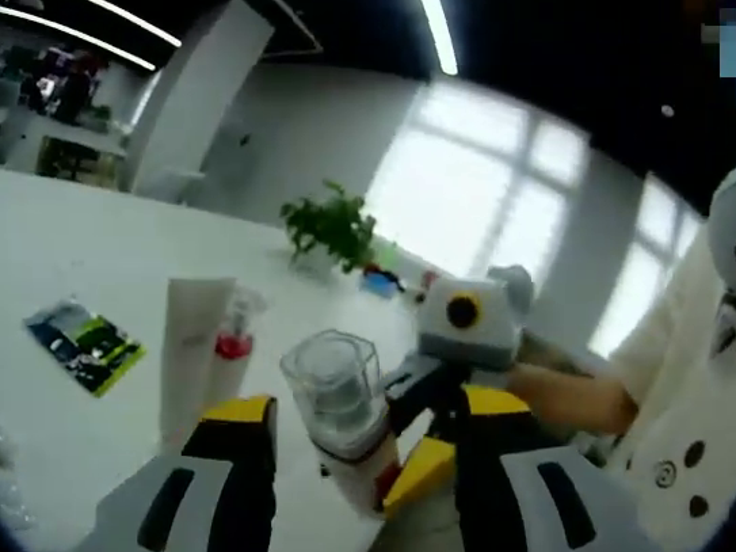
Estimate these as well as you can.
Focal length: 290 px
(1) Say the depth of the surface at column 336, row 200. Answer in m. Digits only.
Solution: 1.083
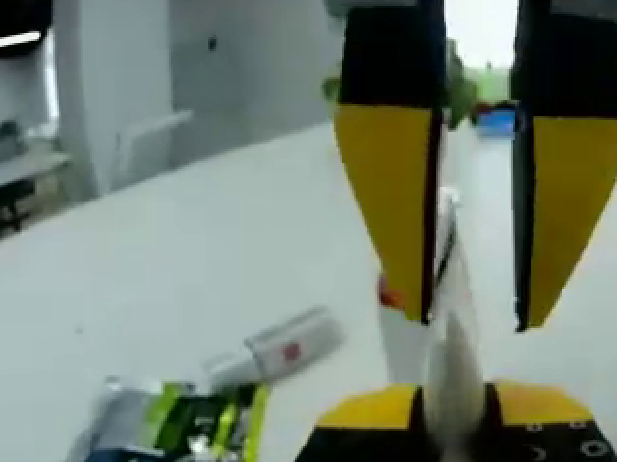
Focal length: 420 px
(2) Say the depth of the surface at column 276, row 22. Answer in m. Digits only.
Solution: 2.784
